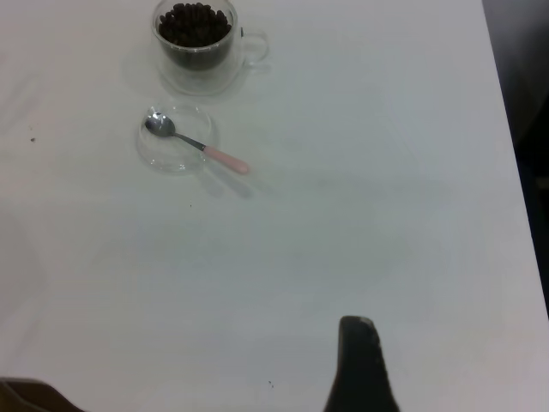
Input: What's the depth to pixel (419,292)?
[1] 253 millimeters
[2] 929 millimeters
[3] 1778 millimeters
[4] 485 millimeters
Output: 4
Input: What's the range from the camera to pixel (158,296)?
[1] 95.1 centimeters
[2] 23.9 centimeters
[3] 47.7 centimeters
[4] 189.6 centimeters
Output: 3
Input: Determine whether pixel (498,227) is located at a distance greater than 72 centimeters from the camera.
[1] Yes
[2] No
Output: 2
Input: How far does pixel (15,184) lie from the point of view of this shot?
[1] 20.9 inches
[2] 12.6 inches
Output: 1
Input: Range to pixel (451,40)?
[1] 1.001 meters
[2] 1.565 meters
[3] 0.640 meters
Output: 3
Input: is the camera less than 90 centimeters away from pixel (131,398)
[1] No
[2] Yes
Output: 2
